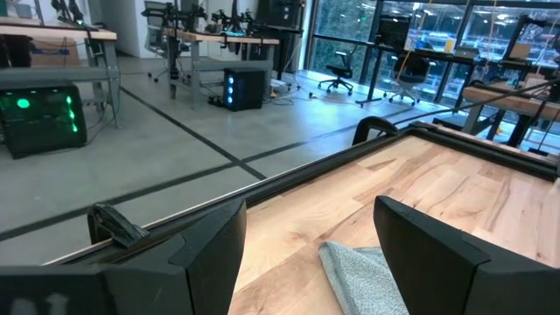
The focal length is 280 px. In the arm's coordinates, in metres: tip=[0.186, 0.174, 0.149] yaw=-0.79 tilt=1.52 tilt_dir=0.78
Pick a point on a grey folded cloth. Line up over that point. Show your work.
Grey folded cloth: at (363, 280)
Where the gripper would land: below the picture
Gap right in the picture ≈ 0.084 m
Gap up in the picture ≈ 0.109 m
Picture right, in the arm's axes = (cos(yaw), sin(yaw)) = (cos(-0.79), sin(-0.79)) = (0.704, -0.710)
Picture up, in the arm's axes = (-sin(yaw), cos(yaw)) = (0.710, 0.704)
Move = gap right · picture right + gap up · picture up = 0.084 · (0.704, -0.710) + 0.109 · (0.710, 0.704) = (0.137, 0.017) m
Goal = tip + move = (0.186, 0.174) + (0.137, 0.017) = (0.323, 0.191) m
Distance to move = √(0.137² + 0.017²) = 0.138 m
Lined up to begin with (within 0.02 m)? 0.138 ≥ 0.02, so no
